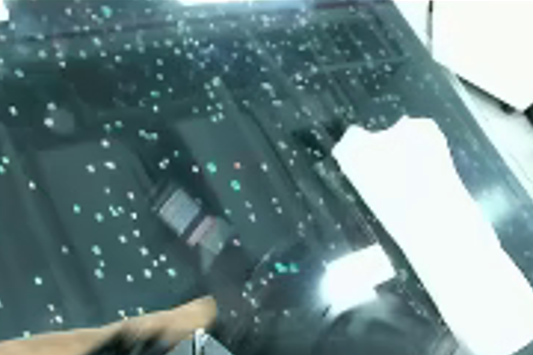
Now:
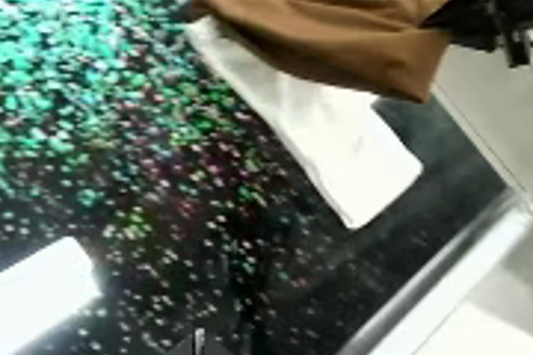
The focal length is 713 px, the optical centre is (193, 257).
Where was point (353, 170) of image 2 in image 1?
[486, 311]
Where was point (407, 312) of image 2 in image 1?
out of view
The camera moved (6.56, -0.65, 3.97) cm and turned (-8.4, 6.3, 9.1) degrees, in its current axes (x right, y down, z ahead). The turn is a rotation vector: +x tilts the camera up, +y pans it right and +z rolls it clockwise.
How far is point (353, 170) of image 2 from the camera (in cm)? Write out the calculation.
Match in image 1: (486, 311)
Lens distortion: small
With the camera's turn undone = (486, 311) rotated by (8.4, -6.3, -9.1) degrees = (396, 167)
Parallax in x = 396 - 353 = 43 px
Pixels from centre = 396 - 193 = 203 px
Depth = (focal length * move right - pixels from centre * move ahead) / parallax = (713 * 6.56 - 203 * 3.97) / 43 = (4677.28 - 805.91) / 43 = 3871.37 / 43 = 90.0 cm
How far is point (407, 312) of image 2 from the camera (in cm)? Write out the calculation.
Match in image 1: out of view, so can't triangulate
Depth by eye: about 85.6 cm
